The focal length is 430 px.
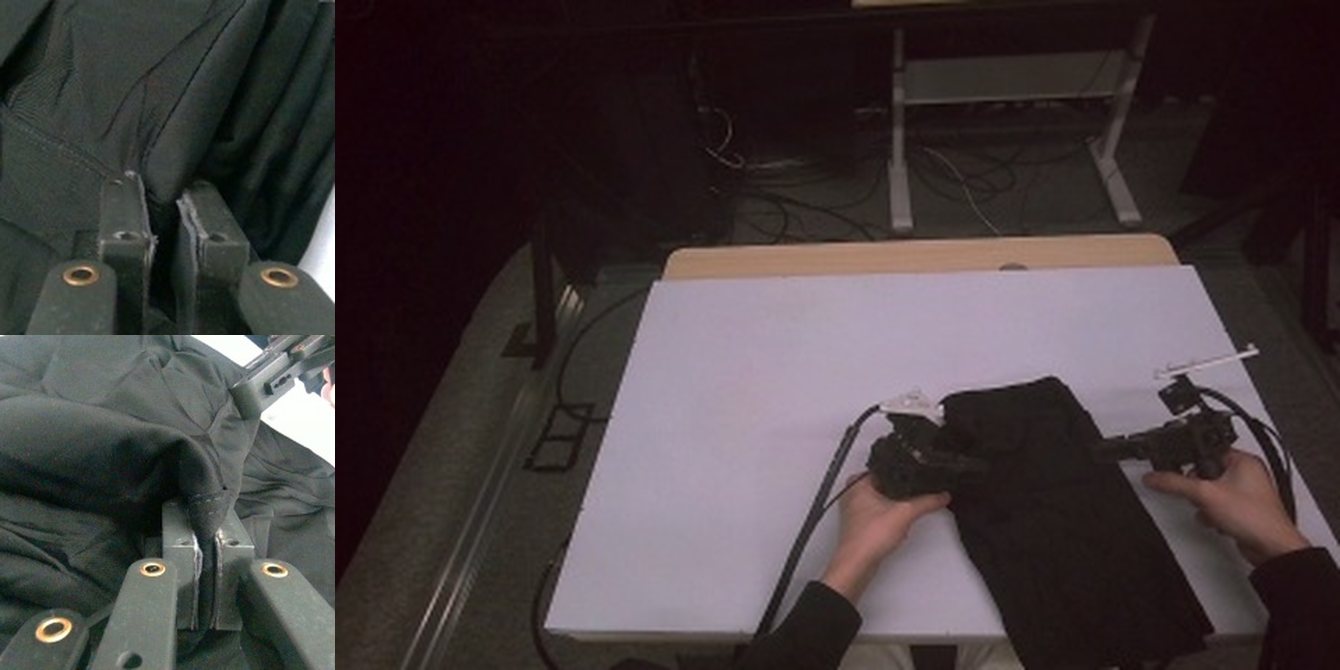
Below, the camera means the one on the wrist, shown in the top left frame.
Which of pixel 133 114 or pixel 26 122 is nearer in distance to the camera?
pixel 133 114

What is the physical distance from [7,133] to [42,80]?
0.071ft

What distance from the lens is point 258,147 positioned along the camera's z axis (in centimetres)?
10.3

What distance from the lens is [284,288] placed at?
0.228 ft

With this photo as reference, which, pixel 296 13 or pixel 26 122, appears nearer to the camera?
pixel 296 13

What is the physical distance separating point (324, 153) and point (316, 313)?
0.154 ft

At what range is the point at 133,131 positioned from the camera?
0.11 metres

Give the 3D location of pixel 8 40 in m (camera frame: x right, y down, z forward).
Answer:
(-0.055, -0.044, 0.145)

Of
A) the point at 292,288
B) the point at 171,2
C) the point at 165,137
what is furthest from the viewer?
the point at 171,2

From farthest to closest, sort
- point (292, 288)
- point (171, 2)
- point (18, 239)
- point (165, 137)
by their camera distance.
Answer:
1. point (18, 239)
2. point (171, 2)
3. point (165, 137)
4. point (292, 288)

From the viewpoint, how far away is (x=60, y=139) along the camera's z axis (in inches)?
4.93

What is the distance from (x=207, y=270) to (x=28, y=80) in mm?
95

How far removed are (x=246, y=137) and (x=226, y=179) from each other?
1.1 centimetres

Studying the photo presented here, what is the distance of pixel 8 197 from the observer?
0.451ft

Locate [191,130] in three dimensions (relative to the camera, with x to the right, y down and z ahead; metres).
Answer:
(0.005, -0.008, 0.094)

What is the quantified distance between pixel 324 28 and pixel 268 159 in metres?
0.03

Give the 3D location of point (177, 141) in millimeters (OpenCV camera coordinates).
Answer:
(2, -6, 95)

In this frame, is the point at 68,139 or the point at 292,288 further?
the point at 68,139

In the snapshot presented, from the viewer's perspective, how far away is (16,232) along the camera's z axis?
0.467 ft

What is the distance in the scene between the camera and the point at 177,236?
9.1cm

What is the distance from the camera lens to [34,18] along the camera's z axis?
14.7 cm

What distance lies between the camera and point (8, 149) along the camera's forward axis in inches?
5.44
